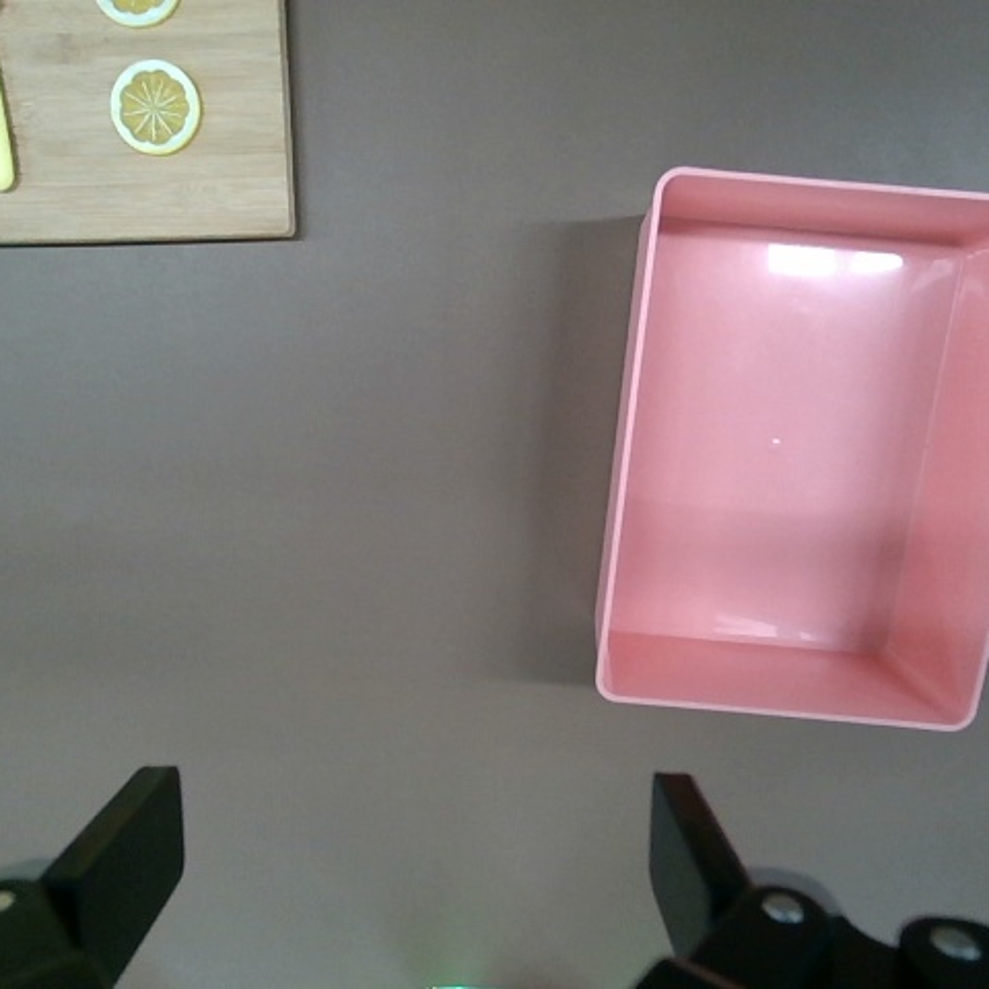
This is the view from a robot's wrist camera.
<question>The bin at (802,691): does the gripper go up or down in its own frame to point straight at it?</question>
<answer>down</answer>
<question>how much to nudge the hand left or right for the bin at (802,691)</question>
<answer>9.1 inches right</answer>
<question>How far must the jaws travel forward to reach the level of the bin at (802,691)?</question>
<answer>13.8 inches</answer>
